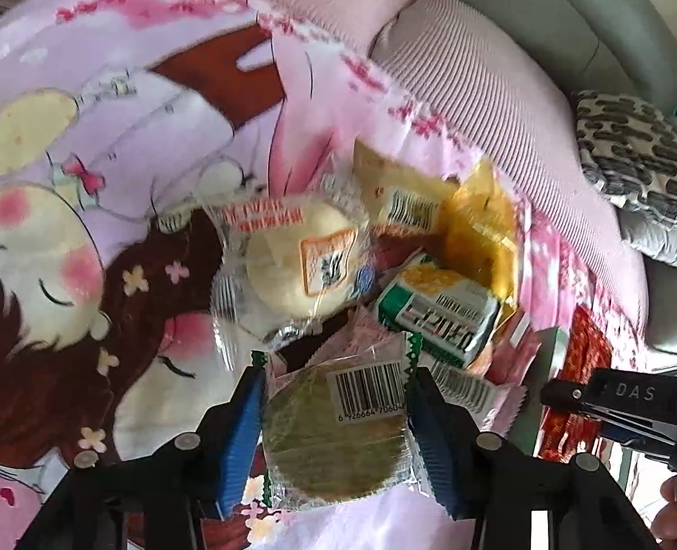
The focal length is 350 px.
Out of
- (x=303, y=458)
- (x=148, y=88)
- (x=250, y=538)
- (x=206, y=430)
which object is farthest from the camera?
(x=148, y=88)

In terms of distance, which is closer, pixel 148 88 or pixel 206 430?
pixel 206 430

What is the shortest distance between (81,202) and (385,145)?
21.1 cm

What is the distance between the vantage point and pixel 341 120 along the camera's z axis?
23.7 centimetres

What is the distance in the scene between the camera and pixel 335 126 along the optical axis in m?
0.231

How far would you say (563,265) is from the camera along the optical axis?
1.145 ft

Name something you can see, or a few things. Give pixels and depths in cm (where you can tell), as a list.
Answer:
- pink cartoon-print blanket [52,180]: 12.6 cm
- clear-wrapped round cake [333,439]
- green-and-white packet [435,314]: 18.6 cm

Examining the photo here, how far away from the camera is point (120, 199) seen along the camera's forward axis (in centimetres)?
14.6

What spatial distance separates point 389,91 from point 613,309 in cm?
45.4

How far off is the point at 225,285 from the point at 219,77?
148 mm

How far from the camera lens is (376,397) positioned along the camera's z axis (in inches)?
4.42

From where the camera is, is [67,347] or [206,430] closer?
[206,430]

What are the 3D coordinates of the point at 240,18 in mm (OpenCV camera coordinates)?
(-80, -214, 224)

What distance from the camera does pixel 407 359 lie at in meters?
0.116

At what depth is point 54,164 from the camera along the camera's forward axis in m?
0.128

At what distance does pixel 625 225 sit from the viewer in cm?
49.0

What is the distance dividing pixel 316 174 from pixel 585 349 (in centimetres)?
21.1

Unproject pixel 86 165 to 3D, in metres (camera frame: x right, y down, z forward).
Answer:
(-0.128, -0.057, 0.137)
